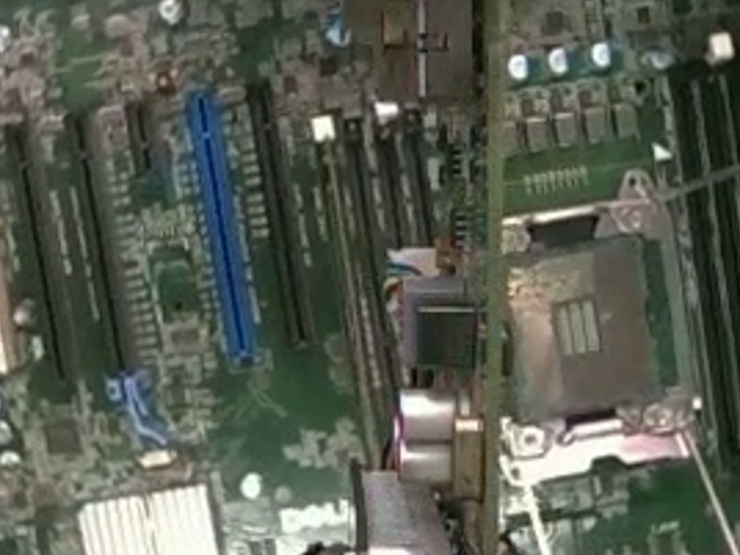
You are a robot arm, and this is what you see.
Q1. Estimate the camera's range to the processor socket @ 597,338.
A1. 0.379 m

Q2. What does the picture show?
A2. It shows a blurry overhead view of green computer motherboards with expansion slots, a processor socket and many small components.

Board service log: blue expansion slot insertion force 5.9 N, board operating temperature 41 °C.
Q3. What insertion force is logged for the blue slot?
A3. The logged insertion force for the blue slot is 5.9 N.

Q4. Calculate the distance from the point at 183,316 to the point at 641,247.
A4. 0.160 m

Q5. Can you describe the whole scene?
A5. Green circuit boards fill the view, with a narrow vertical edge dividing the left part from the right. On the left are several long dark slots, a bright blue slot and a pale finned block near the bottom. On the right, a square metal-framed processor socket sits beside long dark slots, below a row of small round components.

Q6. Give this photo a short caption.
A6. Green computer circuit boards seen from above

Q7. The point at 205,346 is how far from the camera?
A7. 0.373 m

